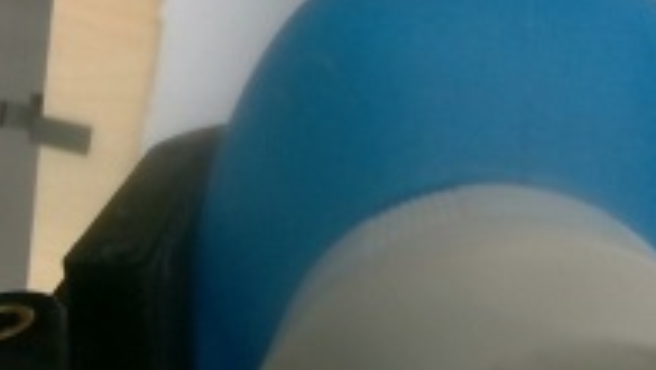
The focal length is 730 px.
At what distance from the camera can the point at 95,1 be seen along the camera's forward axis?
51.5cm

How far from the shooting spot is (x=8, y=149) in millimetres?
1240

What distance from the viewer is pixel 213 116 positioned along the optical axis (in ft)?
1.679

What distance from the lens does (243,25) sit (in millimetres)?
498

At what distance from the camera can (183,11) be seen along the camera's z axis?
501 millimetres

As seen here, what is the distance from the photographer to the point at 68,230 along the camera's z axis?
552 millimetres

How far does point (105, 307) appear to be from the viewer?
74 millimetres

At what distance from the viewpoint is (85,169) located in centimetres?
54.2
